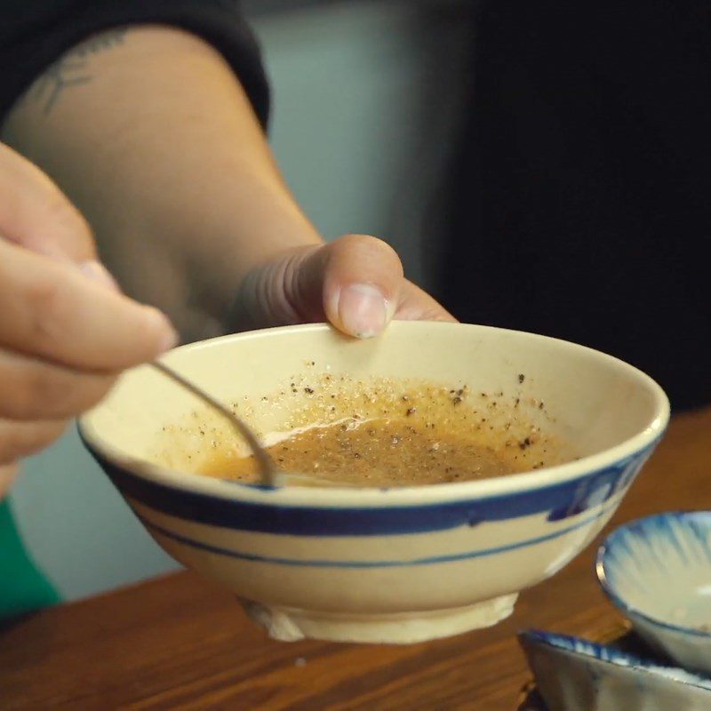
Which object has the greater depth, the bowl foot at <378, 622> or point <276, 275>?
Point <276, 275> is deeper.
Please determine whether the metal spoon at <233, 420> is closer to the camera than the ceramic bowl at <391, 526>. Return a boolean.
False
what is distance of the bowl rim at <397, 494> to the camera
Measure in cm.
About 33.7 cm.
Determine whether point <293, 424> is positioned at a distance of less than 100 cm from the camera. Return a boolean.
True
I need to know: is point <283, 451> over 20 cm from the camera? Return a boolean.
True
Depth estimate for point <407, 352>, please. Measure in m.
Roughly 0.478 m.
